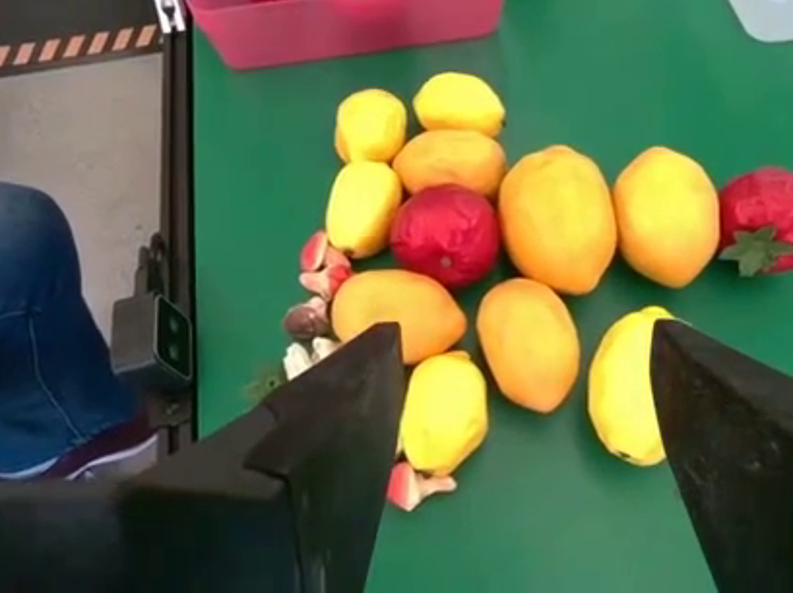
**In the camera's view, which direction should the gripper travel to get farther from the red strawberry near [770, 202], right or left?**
Left.

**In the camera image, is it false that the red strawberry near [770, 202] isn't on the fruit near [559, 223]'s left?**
No.

